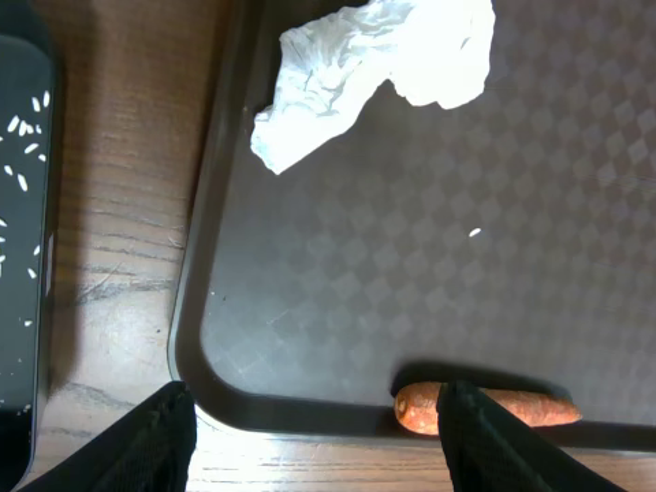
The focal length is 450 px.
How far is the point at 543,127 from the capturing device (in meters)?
0.243

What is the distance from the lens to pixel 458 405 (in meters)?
0.084

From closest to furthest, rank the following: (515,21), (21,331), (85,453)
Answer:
(85,453) → (21,331) → (515,21)

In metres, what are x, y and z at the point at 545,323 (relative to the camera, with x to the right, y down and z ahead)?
(0.130, 0.046, 0.269)

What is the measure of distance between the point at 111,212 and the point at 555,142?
231 mm

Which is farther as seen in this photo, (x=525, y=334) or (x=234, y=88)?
(x=525, y=334)

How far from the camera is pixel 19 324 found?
186 millimetres

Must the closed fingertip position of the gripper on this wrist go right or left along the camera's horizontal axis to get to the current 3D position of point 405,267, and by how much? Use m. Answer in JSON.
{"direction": "right", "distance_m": 0.044}

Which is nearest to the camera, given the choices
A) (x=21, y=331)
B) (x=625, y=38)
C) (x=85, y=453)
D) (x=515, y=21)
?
(x=85, y=453)

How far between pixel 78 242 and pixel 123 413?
0.085 metres

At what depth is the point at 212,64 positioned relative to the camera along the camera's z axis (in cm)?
19.2

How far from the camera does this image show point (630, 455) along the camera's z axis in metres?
0.299

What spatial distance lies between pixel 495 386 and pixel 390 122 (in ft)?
0.551

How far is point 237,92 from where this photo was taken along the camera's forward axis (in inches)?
7.65

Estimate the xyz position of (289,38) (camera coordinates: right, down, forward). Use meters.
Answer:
(-0.017, -0.088, 0.188)

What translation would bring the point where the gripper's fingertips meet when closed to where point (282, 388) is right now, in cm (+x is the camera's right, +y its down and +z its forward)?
(-2.0, 4.0, 13.4)

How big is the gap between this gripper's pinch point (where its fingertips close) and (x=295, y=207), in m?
0.129

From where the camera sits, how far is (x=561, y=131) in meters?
0.247

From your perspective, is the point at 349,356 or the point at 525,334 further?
the point at 525,334

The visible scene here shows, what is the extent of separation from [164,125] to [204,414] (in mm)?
136

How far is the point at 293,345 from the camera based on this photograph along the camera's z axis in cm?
22.6

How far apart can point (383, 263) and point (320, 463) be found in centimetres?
11.8

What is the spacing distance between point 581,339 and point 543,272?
0.186 ft

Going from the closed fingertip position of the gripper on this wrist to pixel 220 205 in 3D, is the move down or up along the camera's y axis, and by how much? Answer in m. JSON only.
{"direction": "up", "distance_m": 0.052}

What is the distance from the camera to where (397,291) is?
0.777 feet

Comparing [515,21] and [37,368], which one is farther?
[515,21]

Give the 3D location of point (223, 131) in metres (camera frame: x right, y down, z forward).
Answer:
(-0.047, -0.051, 0.196)
